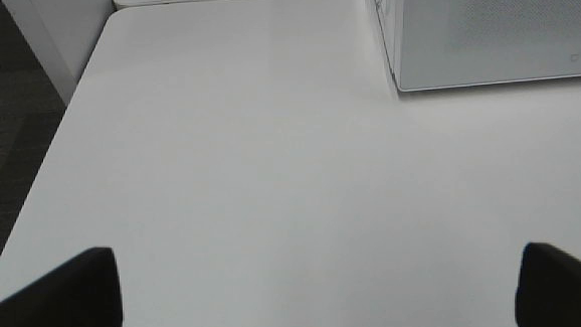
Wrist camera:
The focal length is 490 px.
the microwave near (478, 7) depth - 448 mm
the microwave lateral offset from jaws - 148 mm right
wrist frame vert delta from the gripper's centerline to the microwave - 34 mm up
